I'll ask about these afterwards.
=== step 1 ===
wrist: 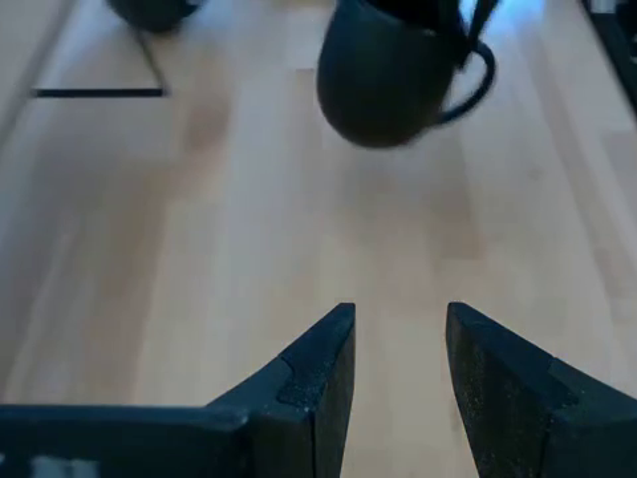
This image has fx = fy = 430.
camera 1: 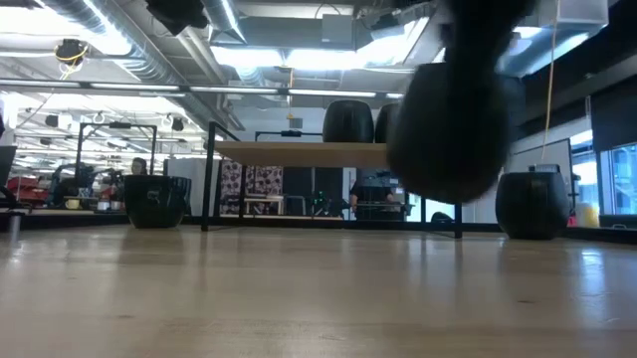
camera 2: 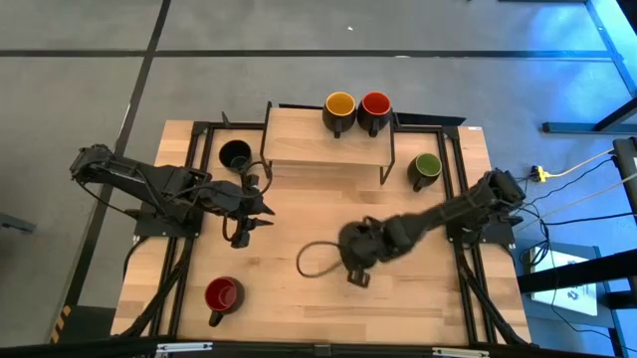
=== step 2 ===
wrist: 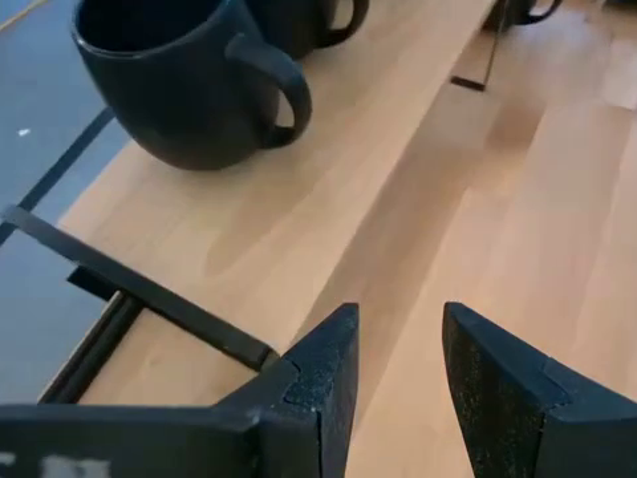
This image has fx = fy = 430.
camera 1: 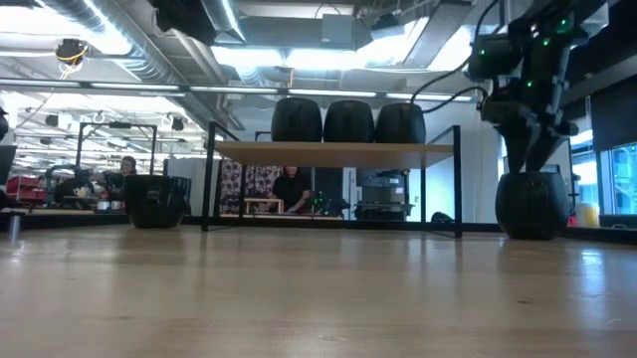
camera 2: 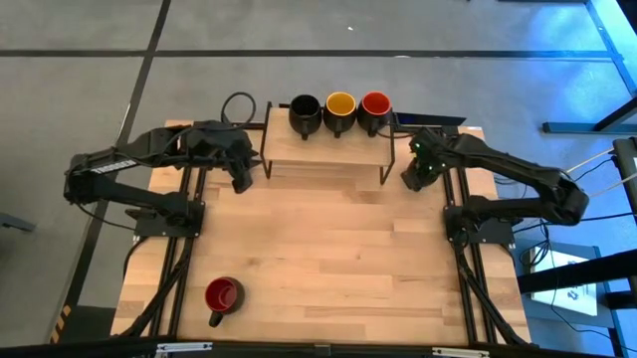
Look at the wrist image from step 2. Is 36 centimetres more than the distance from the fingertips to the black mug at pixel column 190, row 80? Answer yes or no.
Yes
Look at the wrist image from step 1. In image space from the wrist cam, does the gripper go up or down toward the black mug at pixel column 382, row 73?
Up
